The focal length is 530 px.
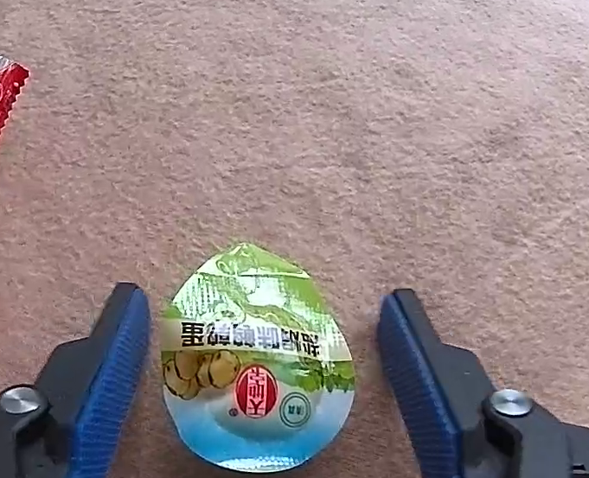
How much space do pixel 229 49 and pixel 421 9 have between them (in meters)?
0.076

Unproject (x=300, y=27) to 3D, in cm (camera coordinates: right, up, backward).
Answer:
(0.3, 7.3, -17.6)

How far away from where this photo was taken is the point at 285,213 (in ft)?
0.463

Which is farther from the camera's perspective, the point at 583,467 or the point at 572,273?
the point at 572,273

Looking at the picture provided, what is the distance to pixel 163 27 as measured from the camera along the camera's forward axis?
173 mm

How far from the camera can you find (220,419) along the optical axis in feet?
0.319

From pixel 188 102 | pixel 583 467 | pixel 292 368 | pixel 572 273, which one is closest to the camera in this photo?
pixel 583 467

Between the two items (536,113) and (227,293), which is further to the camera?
(536,113)

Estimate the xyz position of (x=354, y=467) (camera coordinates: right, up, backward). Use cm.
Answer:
(1.4, -5.2, -11.2)

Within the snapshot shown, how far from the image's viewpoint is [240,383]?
0.330ft

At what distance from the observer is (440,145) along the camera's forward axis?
15.4 cm

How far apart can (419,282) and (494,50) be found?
0.097 meters

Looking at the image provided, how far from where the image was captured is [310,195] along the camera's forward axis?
144mm

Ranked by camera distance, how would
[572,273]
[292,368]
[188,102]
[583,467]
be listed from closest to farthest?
[583,467] < [292,368] < [572,273] < [188,102]

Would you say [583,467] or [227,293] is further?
[227,293]

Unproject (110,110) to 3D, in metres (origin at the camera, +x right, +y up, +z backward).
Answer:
(-0.057, 0.039, -0.155)

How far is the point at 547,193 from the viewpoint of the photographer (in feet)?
0.484

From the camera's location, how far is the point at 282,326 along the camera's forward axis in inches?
4.35

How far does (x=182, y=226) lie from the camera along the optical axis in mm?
138

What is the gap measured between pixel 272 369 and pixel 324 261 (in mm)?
39

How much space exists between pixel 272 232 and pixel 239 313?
3.5 cm

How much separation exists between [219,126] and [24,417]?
10.4 centimetres

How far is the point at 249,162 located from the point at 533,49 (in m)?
0.117
